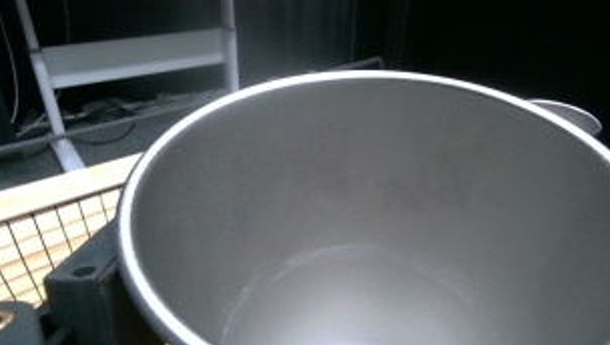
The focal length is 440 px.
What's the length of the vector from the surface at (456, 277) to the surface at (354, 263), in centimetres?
Roughly 3.3 centimetres.

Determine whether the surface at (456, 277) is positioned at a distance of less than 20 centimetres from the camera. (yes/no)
yes

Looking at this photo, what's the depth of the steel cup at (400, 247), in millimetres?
Its depth is about 137 millimetres.

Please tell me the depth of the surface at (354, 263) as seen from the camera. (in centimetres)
14.2 centimetres or so.

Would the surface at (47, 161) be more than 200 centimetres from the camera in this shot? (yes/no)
no

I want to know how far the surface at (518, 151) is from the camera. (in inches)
About 3.8 inches.

